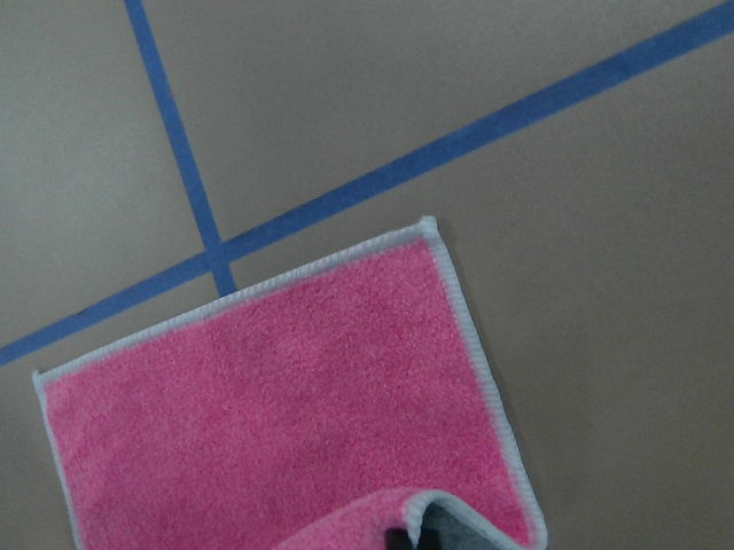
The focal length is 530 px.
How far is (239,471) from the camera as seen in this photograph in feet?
0.812

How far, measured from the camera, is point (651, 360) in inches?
7.33

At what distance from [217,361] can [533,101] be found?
17.9cm

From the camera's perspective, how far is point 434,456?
21.3cm

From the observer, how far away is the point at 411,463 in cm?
21.6

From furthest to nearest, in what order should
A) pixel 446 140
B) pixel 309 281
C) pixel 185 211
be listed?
pixel 185 211 → pixel 309 281 → pixel 446 140

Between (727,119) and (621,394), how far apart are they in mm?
100

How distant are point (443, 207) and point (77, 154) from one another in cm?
20.5

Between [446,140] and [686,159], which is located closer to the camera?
[686,159]

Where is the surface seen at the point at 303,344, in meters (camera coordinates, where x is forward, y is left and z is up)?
(0.234, 0.028, -0.031)

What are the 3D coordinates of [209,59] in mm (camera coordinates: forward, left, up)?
(252, 75, 102)

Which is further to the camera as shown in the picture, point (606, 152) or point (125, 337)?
point (125, 337)

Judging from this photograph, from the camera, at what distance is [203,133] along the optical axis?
0.254 metres

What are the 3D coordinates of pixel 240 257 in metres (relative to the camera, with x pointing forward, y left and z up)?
(0.248, 0.060, 0.007)

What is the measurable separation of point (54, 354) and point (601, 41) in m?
0.309

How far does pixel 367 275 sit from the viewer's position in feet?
0.731

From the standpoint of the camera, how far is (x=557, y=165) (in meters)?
0.196

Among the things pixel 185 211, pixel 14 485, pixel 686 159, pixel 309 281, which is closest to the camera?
pixel 686 159

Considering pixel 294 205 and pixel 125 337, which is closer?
pixel 294 205

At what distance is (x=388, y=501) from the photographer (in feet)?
0.578

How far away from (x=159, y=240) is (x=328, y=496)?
14.8cm

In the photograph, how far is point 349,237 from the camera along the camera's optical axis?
0.747 ft

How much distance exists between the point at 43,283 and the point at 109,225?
0.197 ft
